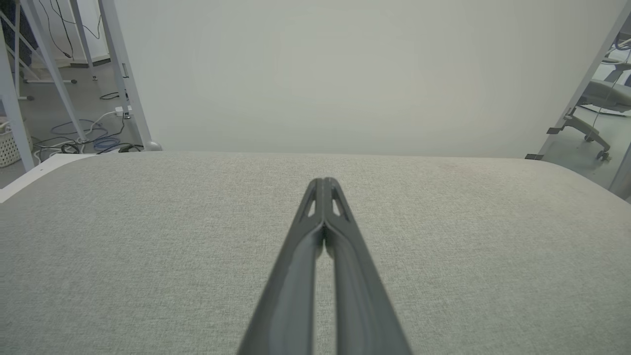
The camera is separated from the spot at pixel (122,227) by 10.6 inches.
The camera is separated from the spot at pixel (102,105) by 60.1 inches.
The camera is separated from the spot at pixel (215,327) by 7.6 inches.
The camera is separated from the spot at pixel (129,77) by 23.1 inches.
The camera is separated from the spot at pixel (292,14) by 20.5 inches.
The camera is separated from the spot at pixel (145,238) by 10.1 inches.
